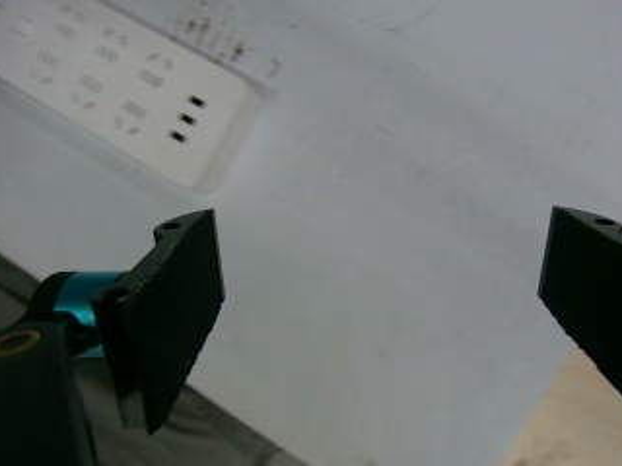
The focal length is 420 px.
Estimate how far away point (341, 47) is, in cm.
31.0
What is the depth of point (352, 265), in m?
0.304
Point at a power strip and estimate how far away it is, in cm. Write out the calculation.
Position in the image: (111, 92)
Edges: (87, 131), (144, 25)
Size in the image = √((144 - 87)² + (131 - 25)²) = 120 px
Real size ≈ 8.8 cm
Distance from the camera = focal length · real size / size in the image = 420 · 8.8 / 120 = 30.8 cm
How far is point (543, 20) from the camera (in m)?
0.287
